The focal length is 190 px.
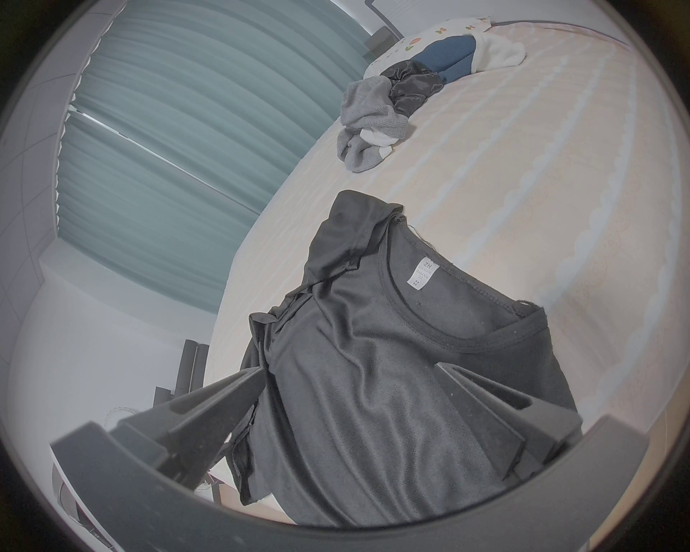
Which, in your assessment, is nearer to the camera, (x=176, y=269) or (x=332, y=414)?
(x=332, y=414)

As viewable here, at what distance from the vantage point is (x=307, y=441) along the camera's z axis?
0.587ft

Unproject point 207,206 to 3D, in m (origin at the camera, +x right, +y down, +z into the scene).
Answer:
(-1.183, -0.603, 1.330)

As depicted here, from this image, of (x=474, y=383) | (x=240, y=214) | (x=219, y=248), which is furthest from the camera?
(x=219, y=248)

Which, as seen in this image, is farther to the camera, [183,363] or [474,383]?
[183,363]

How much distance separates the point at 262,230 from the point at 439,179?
0.87m

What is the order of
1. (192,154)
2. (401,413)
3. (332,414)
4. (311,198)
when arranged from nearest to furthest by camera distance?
(401,413) → (332,414) → (311,198) → (192,154)

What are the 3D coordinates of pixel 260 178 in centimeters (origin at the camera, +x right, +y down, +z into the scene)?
(-67.9, -79.4, 132.4)

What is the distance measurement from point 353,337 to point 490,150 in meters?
0.28

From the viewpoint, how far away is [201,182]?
1179 millimetres

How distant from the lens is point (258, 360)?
0.33 m

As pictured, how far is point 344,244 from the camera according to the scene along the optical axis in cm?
24.0

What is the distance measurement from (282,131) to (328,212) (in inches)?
49.81

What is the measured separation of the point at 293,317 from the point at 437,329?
0.23 meters

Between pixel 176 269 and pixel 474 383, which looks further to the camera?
pixel 176 269

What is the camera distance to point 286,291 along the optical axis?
378 mm

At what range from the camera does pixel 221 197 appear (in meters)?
1.32

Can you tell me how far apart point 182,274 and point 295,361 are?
7.358 feet

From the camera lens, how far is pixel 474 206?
15.8 centimetres

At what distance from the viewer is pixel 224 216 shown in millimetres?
1439

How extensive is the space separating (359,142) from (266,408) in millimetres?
534

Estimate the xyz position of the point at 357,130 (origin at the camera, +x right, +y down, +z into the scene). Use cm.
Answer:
(2.9, -33.1, 35.7)

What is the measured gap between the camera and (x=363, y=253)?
0.760ft
